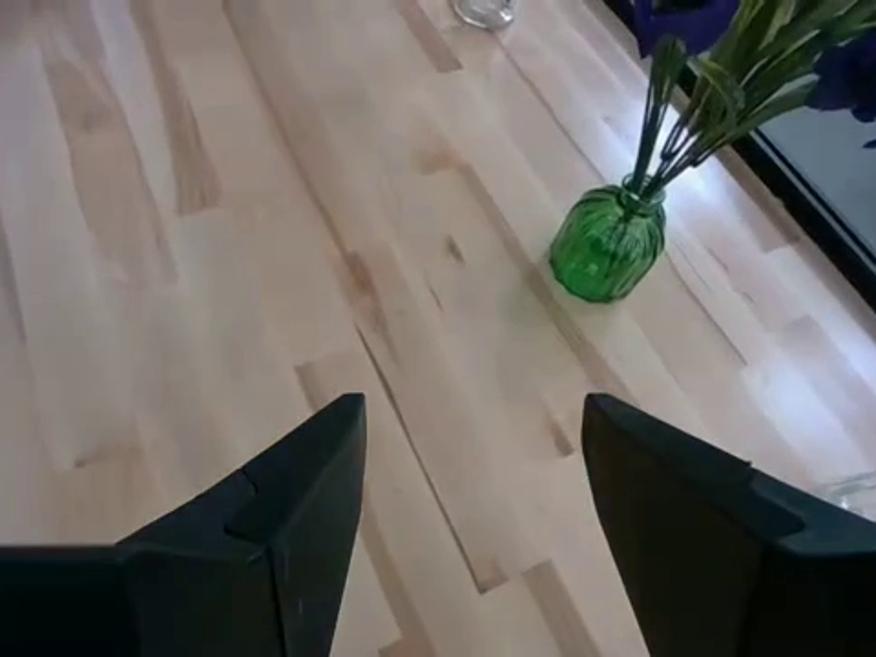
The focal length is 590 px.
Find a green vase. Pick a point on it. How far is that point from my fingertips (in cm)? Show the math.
Where the fingertips would meet: at (490, 424), depth: about 10.9 cm
Green vase: at (608, 243), depth: about 36.5 cm
Ahead = object depth - fingertip depth = 36.5 - 10.9 = 25.6 cm
Right of the fingertips: about 9.8 cm
Down from the fingertips: about -6.8 cm
Distance = sqrt(ahead^2 + right^2 + down^2) = sqrt(25.6^2 + 9.8^2 + (-6.8)^2) = 28.2 cm
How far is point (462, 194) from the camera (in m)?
0.432
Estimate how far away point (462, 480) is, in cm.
32.9
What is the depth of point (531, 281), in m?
0.402
